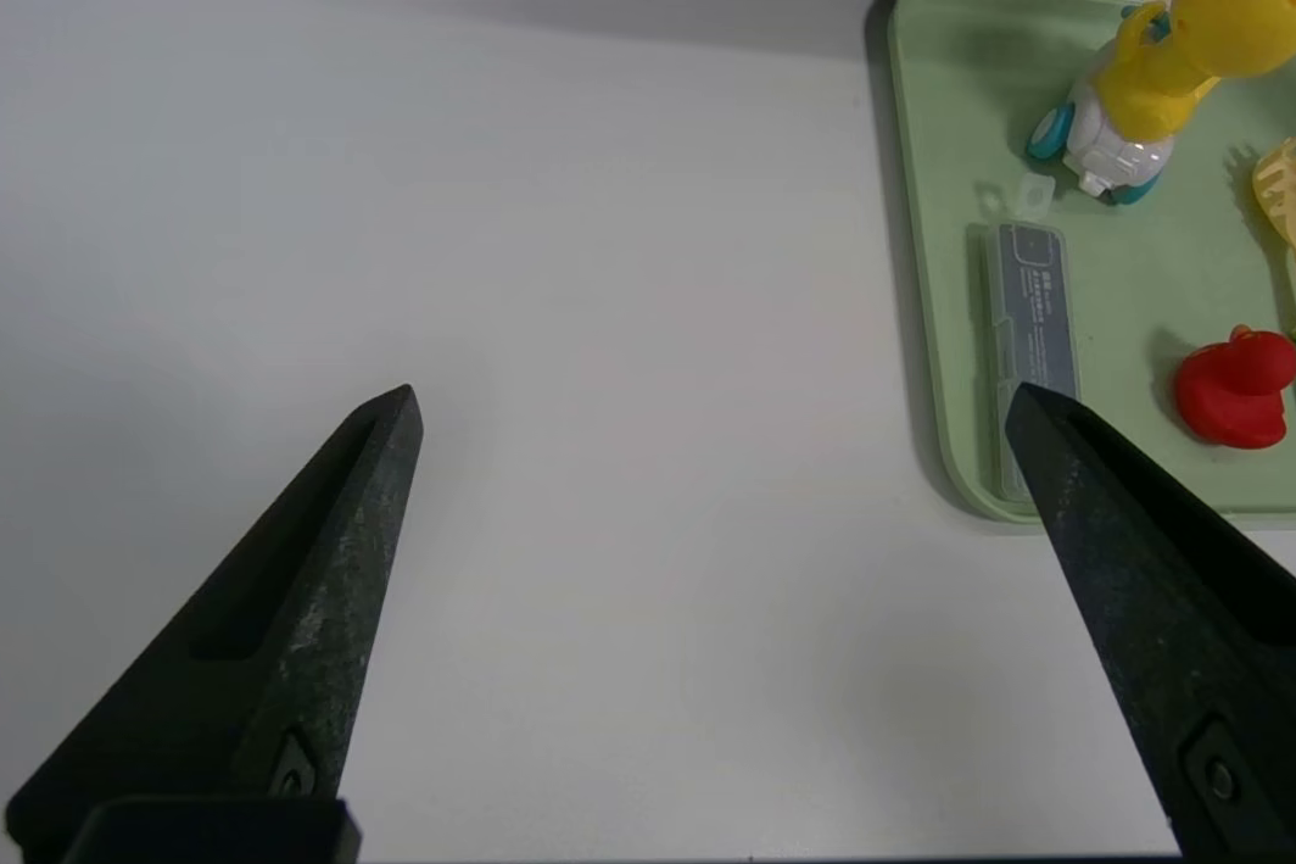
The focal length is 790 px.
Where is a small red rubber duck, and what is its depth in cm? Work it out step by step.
Pixel: (1233, 375)
Opposite edges: (1222, 443), (1247, 327)
Apparent size = sqrt((1247 - 1222)**2 + (443 - 327)**2) = 119 px
True size ~ 5.1 cm
Depth = focal length * true size / apparent size = 790 * 5.1 / 119 = 33.9 cm
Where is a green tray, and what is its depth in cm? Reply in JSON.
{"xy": [1178, 266], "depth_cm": 37.8}
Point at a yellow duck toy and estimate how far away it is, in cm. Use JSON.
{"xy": [1189, 44], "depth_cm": 31.0}
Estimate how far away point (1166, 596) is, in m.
0.086
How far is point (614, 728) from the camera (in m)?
0.281
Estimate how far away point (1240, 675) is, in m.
0.075
